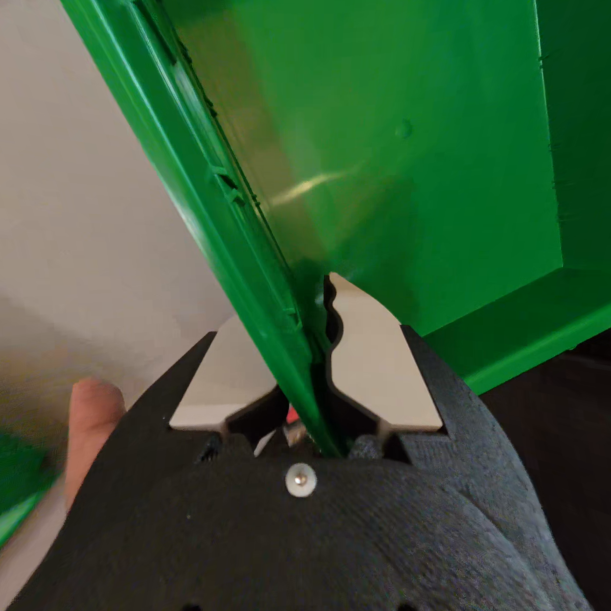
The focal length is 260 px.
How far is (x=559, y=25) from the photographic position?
0.147 m

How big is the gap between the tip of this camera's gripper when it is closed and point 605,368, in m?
0.373

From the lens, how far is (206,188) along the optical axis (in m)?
0.066

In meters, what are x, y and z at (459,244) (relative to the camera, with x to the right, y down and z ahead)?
(0.108, -0.043, 0.181)

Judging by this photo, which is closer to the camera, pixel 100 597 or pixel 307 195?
pixel 100 597

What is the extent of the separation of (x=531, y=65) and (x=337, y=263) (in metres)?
0.173

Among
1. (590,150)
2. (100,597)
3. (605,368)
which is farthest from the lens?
(605,368)

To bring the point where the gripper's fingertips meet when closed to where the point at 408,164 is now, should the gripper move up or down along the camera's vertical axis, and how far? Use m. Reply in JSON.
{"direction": "up", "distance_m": 0.077}

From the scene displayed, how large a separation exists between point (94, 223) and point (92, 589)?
284 mm

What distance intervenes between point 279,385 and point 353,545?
0.125 feet

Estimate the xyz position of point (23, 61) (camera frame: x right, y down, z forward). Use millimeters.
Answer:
(-240, -208, 219)

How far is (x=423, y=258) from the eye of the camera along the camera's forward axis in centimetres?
17.6

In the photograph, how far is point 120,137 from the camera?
0.247 m

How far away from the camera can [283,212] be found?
0.484 feet

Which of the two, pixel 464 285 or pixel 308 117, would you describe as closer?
pixel 308 117

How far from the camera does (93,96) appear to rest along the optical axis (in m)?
0.238

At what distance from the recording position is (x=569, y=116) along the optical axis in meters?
0.163

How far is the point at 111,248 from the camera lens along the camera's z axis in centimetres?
24.2

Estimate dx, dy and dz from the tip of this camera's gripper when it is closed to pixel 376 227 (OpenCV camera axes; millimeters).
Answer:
(46, -40, 18)

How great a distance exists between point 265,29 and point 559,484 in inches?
15.38

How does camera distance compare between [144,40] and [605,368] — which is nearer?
[144,40]

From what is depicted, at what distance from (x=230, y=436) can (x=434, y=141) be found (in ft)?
0.631

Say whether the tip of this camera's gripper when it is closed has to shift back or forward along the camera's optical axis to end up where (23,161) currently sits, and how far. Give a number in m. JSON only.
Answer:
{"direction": "forward", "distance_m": 0.074}

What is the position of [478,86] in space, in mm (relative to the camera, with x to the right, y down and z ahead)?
(106, -135, 158)

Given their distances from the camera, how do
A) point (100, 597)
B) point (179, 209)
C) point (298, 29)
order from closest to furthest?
point (100, 597), point (179, 209), point (298, 29)

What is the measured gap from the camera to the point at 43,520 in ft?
0.719

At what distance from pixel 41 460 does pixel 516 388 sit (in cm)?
46.3
